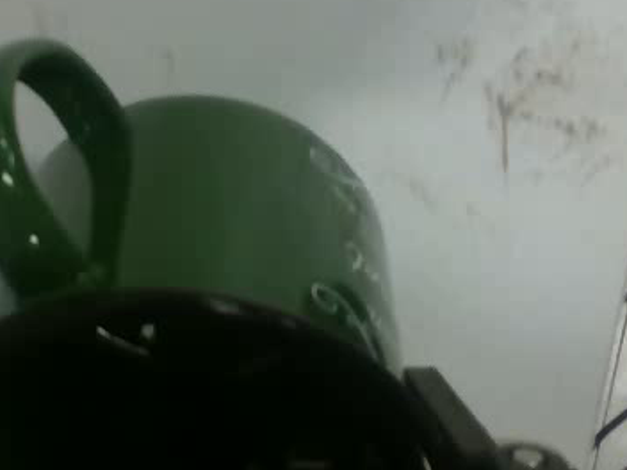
measured depth of the surface at (563,166) (centimetres) = 29.2
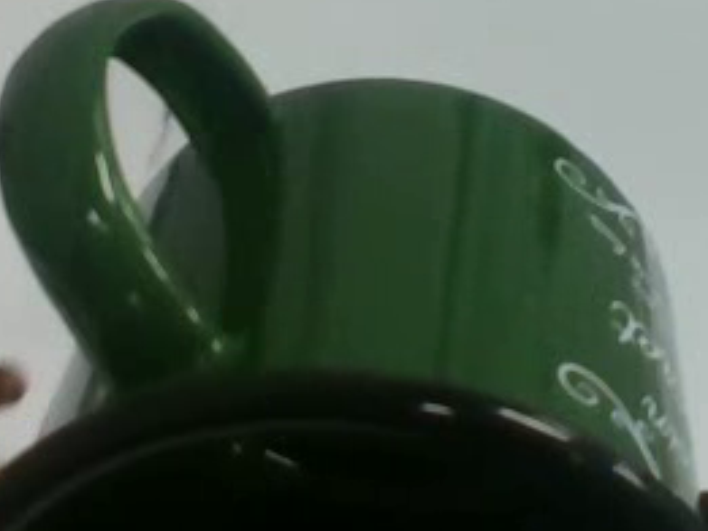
measured depth of the surface at (283,407) (centimetres) = 13.7
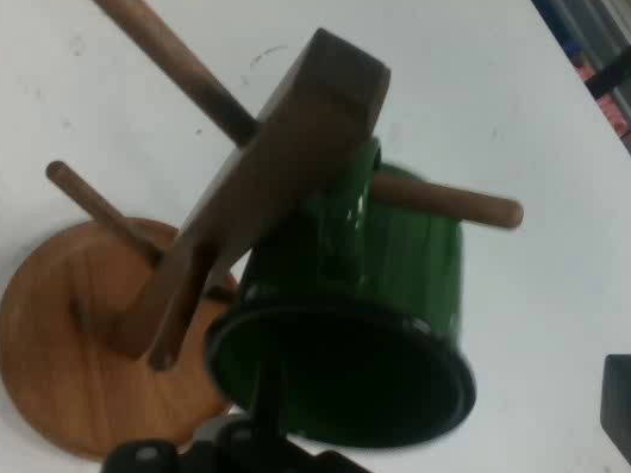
measured depth of the surface at (416,456) (centimetres) = 50.4
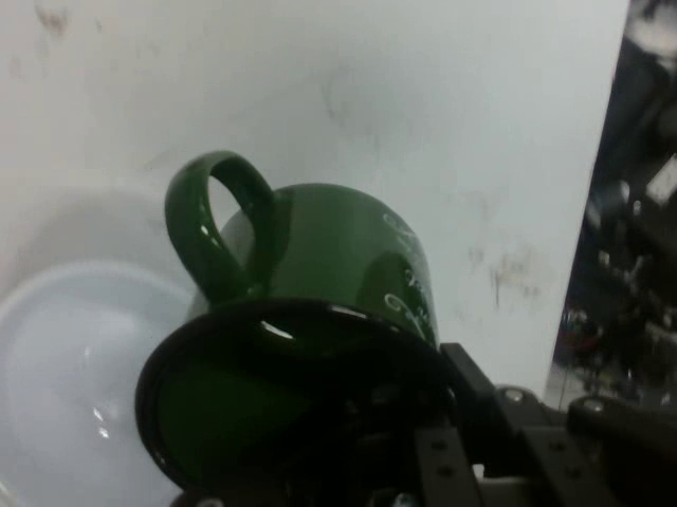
measured depth of the surface at (55,433) (centimetres) = 38.7
